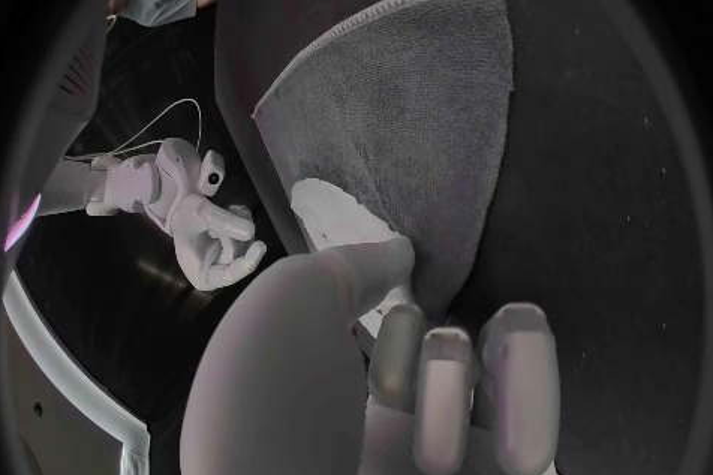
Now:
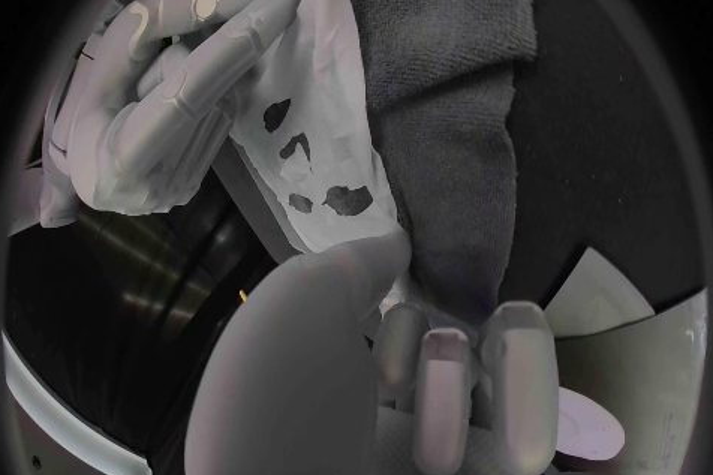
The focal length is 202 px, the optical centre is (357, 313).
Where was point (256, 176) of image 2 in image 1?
[305, 232]
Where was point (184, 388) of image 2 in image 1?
[195, 366]
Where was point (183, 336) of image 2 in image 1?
[199, 318]
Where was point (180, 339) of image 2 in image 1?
[196, 320]
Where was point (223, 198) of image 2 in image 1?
[254, 201]
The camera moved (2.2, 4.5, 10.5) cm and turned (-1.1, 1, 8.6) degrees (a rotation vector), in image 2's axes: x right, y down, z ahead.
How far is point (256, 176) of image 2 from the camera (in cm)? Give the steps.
Match in image 1: (305, 232)
Lens distortion: too large to triangulate
Estimated depth ~ 23.3 cm
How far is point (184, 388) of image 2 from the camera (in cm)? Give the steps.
Match in image 1: (195, 366)
Lens distortion: too large to triangulate
Estimated depth ~ 90.1 cm
